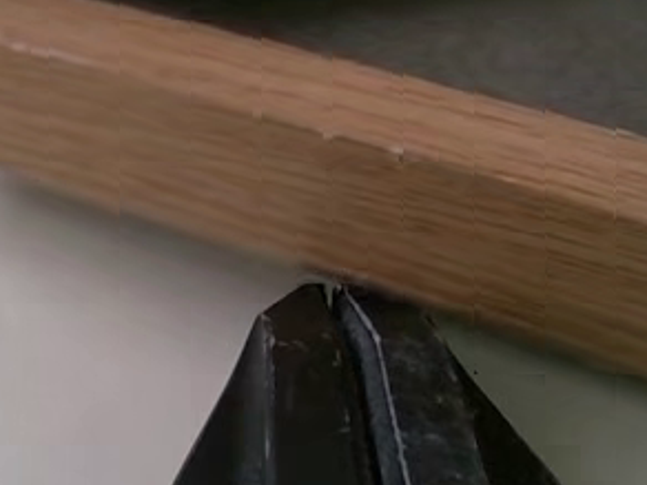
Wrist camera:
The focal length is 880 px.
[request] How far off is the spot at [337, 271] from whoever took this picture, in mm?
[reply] Roughly 92 millimeters
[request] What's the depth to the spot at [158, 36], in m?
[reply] Roughly 0.087 meters
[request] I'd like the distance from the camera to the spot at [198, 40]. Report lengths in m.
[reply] Roughly 0.087 meters
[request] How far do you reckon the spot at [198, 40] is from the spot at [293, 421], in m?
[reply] Roughly 0.040 meters
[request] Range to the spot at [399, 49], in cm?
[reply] Roughly 9.9 centimeters
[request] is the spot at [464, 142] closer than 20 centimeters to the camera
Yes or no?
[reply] Yes
